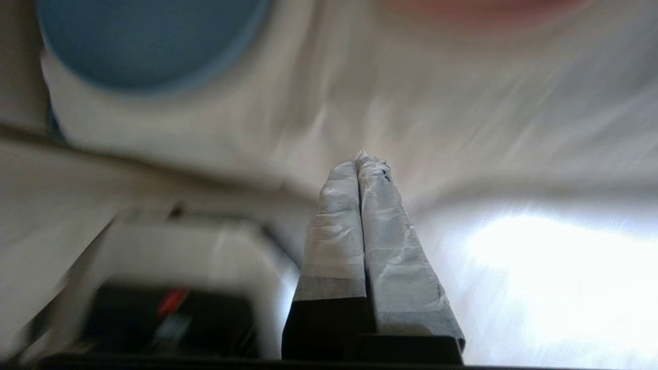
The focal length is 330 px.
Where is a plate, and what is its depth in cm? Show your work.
Pixel: (150, 41)
Edge pixels: (48, 47), (246, 47)
Apparent size = 246 − 48 = 198 px
Physical size ≈ 16.2 cm
Depth = focal length × physical size / apparent size = 330 × 16.2 / 198 = 27.0 cm
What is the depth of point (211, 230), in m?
0.506
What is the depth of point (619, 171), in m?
0.316
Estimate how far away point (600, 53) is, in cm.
22.1
